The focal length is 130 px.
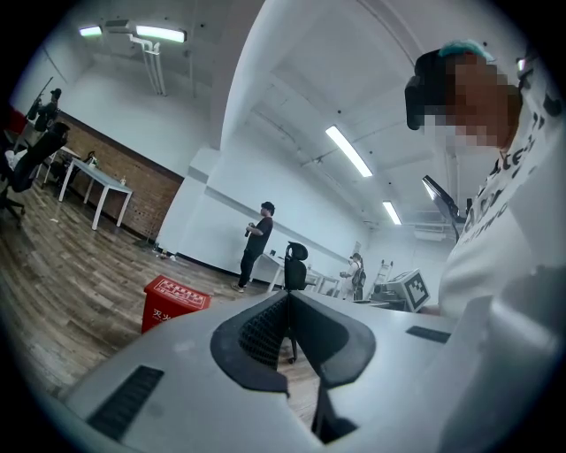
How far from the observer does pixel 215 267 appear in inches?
97.87

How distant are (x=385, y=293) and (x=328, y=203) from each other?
3722mm

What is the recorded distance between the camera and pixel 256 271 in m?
2.951

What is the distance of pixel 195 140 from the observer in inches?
81.13

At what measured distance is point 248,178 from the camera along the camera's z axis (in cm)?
260.1

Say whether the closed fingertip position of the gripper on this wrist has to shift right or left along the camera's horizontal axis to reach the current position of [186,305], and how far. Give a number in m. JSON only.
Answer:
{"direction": "left", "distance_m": 0.527}

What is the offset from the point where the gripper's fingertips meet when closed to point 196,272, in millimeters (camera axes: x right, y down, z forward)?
(-1547, 736, 1888)

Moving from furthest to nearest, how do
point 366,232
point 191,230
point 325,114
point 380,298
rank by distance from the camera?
point 366,232 > point 191,230 > point 325,114 > point 380,298

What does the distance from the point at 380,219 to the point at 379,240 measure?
83.7 cm

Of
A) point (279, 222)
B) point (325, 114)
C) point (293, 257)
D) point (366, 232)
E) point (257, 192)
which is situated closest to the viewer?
point (293, 257)

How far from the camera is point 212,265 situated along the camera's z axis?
2.463 meters

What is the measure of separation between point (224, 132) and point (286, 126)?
1363mm

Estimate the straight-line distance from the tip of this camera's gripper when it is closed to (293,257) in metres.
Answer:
1.180

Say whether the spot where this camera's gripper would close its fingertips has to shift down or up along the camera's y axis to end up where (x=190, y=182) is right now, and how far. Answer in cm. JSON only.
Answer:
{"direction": "up", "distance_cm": 84.1}

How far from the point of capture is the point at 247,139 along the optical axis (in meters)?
2.512

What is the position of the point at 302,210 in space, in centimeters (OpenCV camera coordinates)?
(41.9, -40.6, 329.7)

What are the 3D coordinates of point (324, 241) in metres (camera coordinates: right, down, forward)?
(1.083, 0.419, 3.719)

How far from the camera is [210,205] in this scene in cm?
239.9

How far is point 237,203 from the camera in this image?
2.616 meters

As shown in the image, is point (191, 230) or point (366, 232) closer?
point (191, 230)

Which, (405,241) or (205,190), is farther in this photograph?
(405,241)

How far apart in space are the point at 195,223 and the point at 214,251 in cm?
67.3

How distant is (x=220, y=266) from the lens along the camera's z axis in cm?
254.3

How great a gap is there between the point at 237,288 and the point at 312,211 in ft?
8.254

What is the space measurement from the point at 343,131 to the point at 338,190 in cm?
185.0

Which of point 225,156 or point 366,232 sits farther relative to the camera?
point 366,232

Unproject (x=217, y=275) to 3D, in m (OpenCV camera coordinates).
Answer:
(-1.302, 0.944, 2.322)
